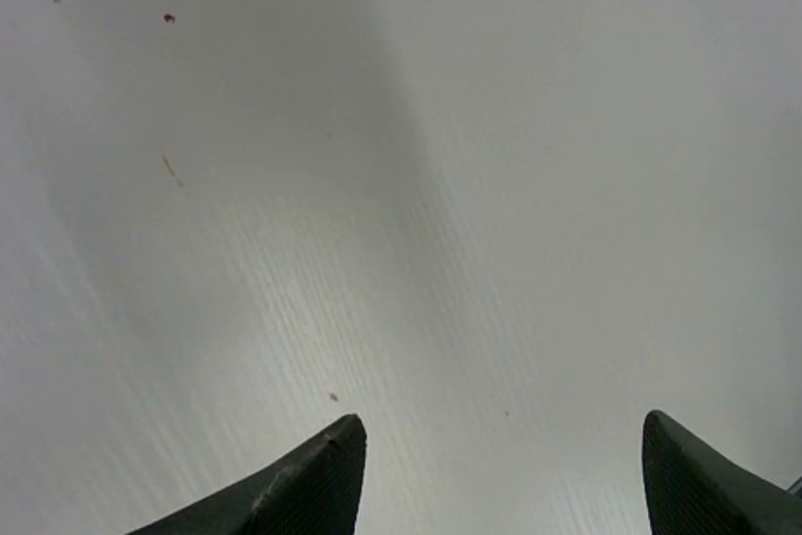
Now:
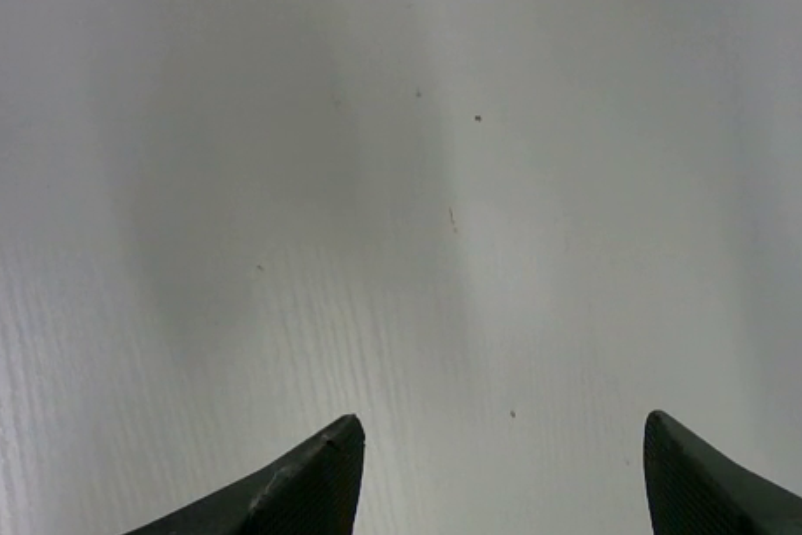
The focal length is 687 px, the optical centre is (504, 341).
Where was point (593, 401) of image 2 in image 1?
[441, 354]
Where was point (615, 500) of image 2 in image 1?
[500, 460]
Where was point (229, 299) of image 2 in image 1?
out of view
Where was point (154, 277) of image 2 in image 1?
out of view
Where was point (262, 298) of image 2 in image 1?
out of view
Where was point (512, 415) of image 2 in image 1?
[332, 398]
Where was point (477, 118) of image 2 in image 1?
[166, 17]
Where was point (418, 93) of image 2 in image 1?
out of view
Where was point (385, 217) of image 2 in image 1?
[58, 190]
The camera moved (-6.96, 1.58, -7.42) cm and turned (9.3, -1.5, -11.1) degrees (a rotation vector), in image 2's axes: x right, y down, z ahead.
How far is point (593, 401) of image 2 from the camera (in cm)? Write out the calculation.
Match in image 1: (441, 354)
Lens distortion: small
Without the rotation = (441, 354) rotated by (-9.3, 1.5, 11.1) degrees = (446, 455)
Parallax in x = 446 - 593 = -147 px
Pixels from centre = 446 - 504 = -58 px
Depth = (focal length · move right - pixels from centre · move ahead) / parallax = (687 · (-6.96) - (-58) · (-7.42)) / (-147) = (-4781.52 - 430.36) / (-147) = -5211.88 / (-147) = 35.5 cm
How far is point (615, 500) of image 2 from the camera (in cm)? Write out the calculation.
Match in image 1: (500, 460)
Lens distortion: small
Without the rotation = (500, 460) rotated by (-9.3, 1.5, 11.1) degrees = (483, 577)
Parallax in x = 483 - 615 = -132 px
Pixels from centre = 483 - 504 = -21 px
Depth = (focal length · move right - pixels from centre · move ahead) / parallax = (687 · (-6.96) - (-21) · (-7.42)) / (-132) = (-4781.52 - 155.82) / (-132) = -4937.34 / (-132) = 37.4 cm
